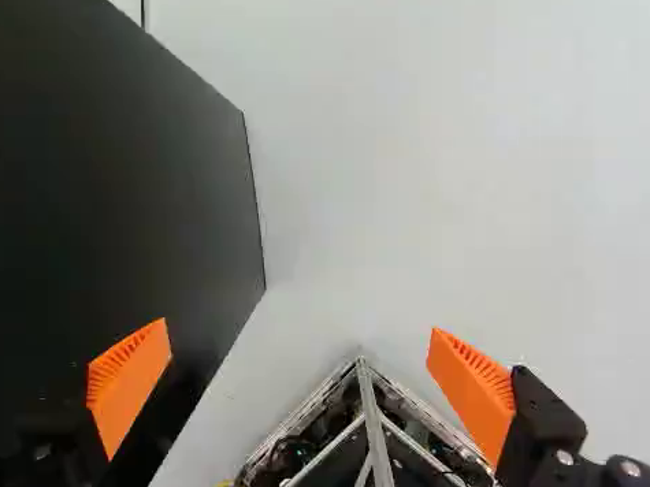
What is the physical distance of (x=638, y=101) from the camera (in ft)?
2.69

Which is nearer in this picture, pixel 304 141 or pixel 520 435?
pixel 520 435

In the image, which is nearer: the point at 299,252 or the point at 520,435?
the point at 520,435

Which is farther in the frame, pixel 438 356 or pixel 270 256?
pixel 270 256

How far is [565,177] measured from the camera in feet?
2.77

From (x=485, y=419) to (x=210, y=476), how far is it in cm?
113.6

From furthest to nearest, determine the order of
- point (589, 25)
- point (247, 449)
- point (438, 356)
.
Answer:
point (247, 449), point (589, 25), point (438, 356)

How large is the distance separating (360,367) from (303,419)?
247 mm

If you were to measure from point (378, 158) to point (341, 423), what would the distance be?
26.72 inches

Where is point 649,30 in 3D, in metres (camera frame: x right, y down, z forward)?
(0.742, -0.487, 0.797)

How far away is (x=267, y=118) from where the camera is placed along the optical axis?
0.82 metres

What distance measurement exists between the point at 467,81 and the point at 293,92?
0.41 metres

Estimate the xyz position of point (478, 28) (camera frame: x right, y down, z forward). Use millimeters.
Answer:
(350, -493, 801)

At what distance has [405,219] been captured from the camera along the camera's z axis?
85.7 centimetres

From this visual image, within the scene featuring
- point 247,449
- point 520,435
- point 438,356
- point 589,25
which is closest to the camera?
point 520,435

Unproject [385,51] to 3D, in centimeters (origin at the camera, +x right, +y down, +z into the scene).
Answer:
(14.1, -45.0, 80.8)

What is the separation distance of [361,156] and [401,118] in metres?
0.13

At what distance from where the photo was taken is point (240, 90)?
82.2 centimetres

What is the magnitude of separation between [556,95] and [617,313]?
578 mm

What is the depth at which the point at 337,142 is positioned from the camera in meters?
0.83

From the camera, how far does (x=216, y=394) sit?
92.2 cm

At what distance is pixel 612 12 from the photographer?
2.599 ft

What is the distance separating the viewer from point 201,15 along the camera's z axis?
0.80 meters
